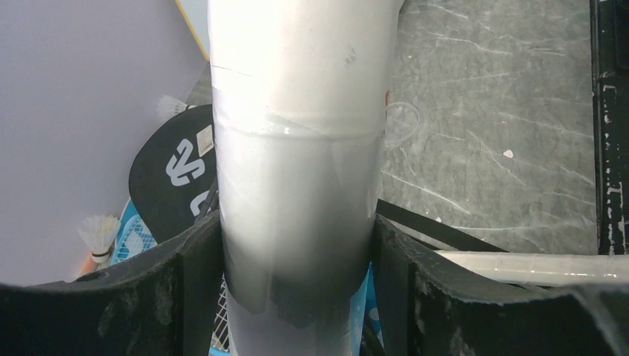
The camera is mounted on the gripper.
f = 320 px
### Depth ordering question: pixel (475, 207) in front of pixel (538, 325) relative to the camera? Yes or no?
No.

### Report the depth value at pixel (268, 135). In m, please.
0.095

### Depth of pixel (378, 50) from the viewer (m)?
0.093

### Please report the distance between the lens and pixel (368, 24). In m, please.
0.088

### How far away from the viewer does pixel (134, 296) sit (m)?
0.067

